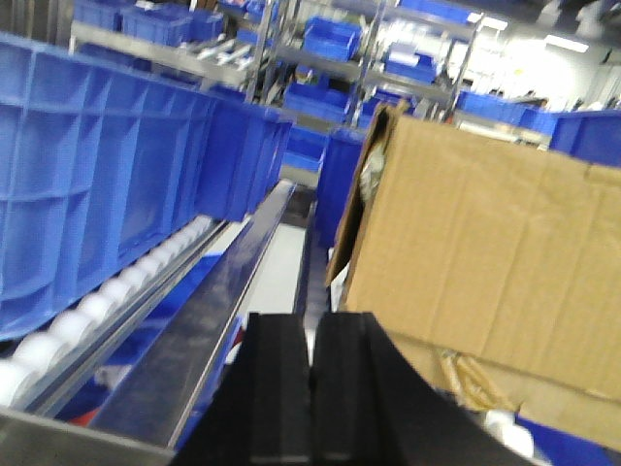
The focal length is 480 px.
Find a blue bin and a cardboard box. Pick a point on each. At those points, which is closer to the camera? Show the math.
Blue bin: at (343, 148), depth ≈ 64.5 cm
Cardboard box: at (483, 247), depth ≈ 34.4 cm
Comparison: 34.4 < 64.5
Closer: cardboard box
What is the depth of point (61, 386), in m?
0.292
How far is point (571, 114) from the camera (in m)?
0.928
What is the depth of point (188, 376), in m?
0.260
